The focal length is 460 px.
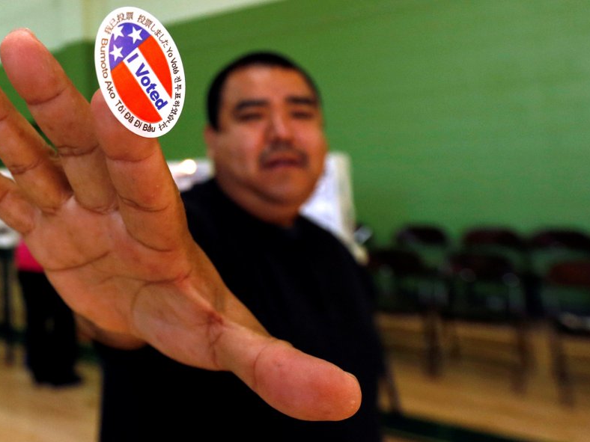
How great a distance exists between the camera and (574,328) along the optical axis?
255cm

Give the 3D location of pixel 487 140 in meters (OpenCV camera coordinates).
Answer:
(1.79, -0.75, 4.34)

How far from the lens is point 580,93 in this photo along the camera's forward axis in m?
3.86

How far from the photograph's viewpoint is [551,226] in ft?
13.3

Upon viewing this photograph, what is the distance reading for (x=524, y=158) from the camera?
4161 mm

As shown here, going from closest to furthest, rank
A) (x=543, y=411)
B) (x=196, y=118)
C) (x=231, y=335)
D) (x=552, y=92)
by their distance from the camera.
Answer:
(x=231, y=335)
(x=196, y=118)
(x=543, y=411)
(x=552, y=92)

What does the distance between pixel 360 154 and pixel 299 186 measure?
4.46m

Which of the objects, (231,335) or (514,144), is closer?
(231,335)

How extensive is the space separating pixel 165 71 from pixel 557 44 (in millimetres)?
4561

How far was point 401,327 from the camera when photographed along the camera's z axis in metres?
3.96

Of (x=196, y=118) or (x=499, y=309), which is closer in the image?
(x=196, y=118)

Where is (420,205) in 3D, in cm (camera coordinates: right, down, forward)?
(128, -16, 471)

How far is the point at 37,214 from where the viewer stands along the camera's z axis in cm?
31

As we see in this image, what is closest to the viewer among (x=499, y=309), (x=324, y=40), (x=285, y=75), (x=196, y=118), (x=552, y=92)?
(x=196, y=118)

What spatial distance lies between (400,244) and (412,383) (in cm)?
198

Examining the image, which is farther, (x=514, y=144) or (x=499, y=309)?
(x=514, y=144)

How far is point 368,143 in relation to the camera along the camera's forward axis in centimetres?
495

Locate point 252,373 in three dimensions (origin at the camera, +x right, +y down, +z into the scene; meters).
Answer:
(-0.02, 0.09, 0.27)

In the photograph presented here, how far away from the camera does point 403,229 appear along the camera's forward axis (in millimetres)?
4613

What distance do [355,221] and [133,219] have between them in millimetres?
4830

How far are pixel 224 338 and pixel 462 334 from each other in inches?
151

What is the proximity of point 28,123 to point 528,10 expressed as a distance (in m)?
4.17

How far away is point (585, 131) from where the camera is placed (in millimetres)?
3815
